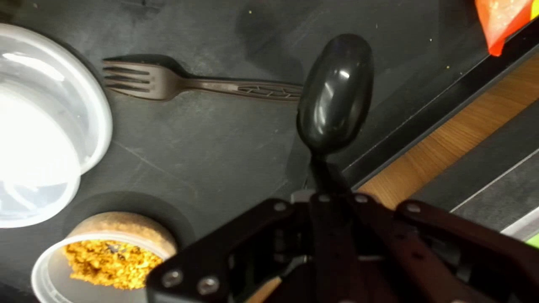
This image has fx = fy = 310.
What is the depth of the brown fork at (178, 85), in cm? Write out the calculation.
True size ≈ 13.0 cm
Endpoints: (108, 75), (287, 101)
Size in pixels = √((287 − 108)² + (101 − 75)²) = 181 px
Distance = focal length × true size ÷ size in pixels = 310 × 13.0 ÷ 181 = 22.3 cm
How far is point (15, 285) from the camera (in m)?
0.303
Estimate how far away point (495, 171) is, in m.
0.236
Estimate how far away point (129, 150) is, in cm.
24.5
